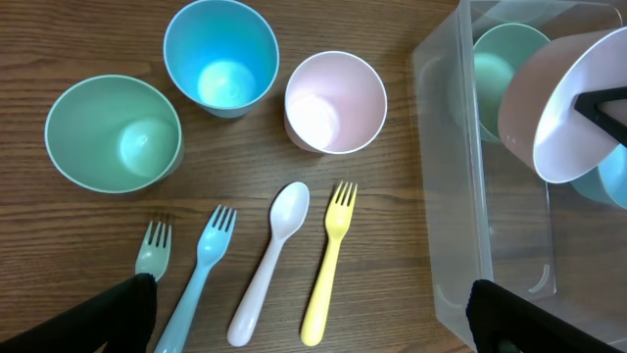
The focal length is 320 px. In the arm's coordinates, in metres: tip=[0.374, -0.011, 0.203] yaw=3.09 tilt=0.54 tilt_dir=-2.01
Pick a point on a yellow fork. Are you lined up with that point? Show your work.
Yellow fork: at (343, 201)
Where the gripper would land: (264, 221)
Error right in the picture ≈ 0.077 m
Error up in the picture ≈ 0.018 m
Picture right, in the arm's axes = (cos(yaw), sin(yaw)) = (cos(3.09), sin(3.09)) = (-0.999, 0.052)
Picture up, in the arm's axes = (-sin(yaw), cos(yaw)) = (-0.052, -0.999)
Move = error right × picture right + error up × picture up = 0.077 × (-0.999, 0.052) + 0.018 × (-0.052, -0.999) = (-0.078, -0.014) m
New position = tip + move = (0.374, -0.011) + (-0.078, -0.014) = (0.296, -0.025) m
Distance to move = √((-0.078)² + (-0.014)²) = 0.079 m
Lined up (within 0.02 m)? 0.079 ≥ 0.02, so no
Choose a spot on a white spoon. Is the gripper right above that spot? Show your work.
White spoon: at (290, 206)
Where the gripper would land: (264, 221)
Error right in the picture ≈ 0.023 m
Error up in the picture ≈ 0.014 m
Picture right, in the arm's axes = (cos(yaw), sin(yaw)) = (cos(3.09), sin(3.09)) = (-0.999, 0.052)
Picture up, in the arm's axes = (-sin(yaw), cos(yaw)) = (-0.052, -0.999)
Move = error right × picture right + error up × picture up = 0.023 × (-0.999, 0.052) + 0.014 × (-0.052, -0.999) = (-0.024, -0.013) m
New position = tip + move = (0.374, -0.011) + (-0.024, -0.013) = (0.350, -0.024) m
Distance to move = √((-0.024)² + (-0.013)²) = 0.027 m
Lined up (within 0.02 m)? 0.027 ≥ 0.02, so no
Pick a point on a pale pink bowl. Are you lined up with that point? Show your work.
Pale pink bowl: at (336, 98)
Where the gripper would land: (264, 221)
Error right in the picture ≈ 0.062 m
Error up in the picture ≈ 0.114 m
Picture right, in the arm's axes = (cos(yaw), sin(yaw)) = (cos(3.09), sin(3.09)) = (-0.999, 0.052)
Picture up, in the arm's axes = (-sin(yaw), cos(yaw)) = (-0.052, -0.999)
Move = error right × picture right + error up × picture up = 0.062 × (-0.999, 0.052) + 0.114 × (-0.052, -0.999) = (-0.068, -0.111) m
New position = tip + move = (0.374, -0.011) + (-0.068, -0.111) = (0.306, -0.122) m
Distance to move = √((-0.068)² + (-0.111)²) = 0.130 m
Lined up (within 0.02 m)? 0.130 ≥ 0.02, so no
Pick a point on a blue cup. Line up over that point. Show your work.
Blue cup: at (220, 45)
Where the gripper would land: (264, 221)
Error right in the picture ≈ -0.042 m
Error up in the picture ≈ 0.151 m
Picture right, in the arm's axes = (cos(yaw), sin(yaw)) = (cos(3.09), sin(3.09)) = (-0.999, 0.052)
Picture up, in the arm's axes = (-sin(yaw), cos(yaw)) = (-0.052, -0.999)
Move = error right × picture right + error up × picture up = -0.042 × (-0.999, 0.052) + 0.151 × (-0.052, -0.999) = (0.034, -0.153) m
New position = tip + move = (0.374, -0.011) + (0.034, -0.153) = (0.408, -0.164) m
Distance to move = √(0.034² + (-0.153)²) = 0.157 m
Lined up before the move (within 0.02 m)? 0.157 ≥ 0.02, so no
